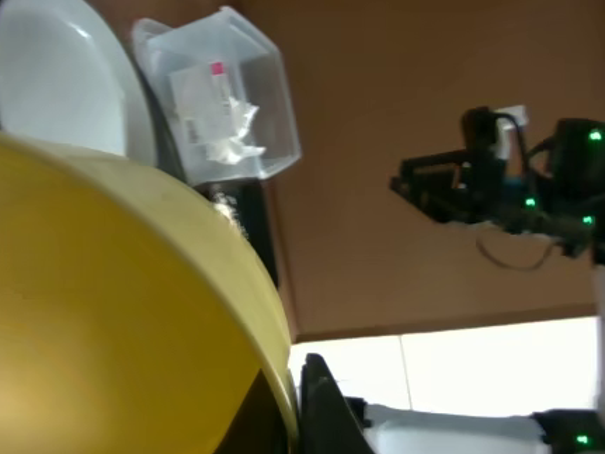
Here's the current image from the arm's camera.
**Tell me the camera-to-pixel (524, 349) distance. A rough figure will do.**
Somewhere near 1279 millimeters.

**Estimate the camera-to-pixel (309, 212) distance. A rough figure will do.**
Its depth is about 1069 millimeters.

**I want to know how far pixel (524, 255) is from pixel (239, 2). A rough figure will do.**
It's about 833 millimeters.

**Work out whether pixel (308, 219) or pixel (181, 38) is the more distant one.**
Pixel (308, 219) sits farther back.

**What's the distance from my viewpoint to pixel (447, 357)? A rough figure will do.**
Somewhere near 1323 millimeters.

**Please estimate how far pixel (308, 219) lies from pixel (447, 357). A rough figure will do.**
The distance is about 617 millimeters.

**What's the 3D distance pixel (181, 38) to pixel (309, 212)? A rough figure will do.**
Best guess: 631 millimeters.

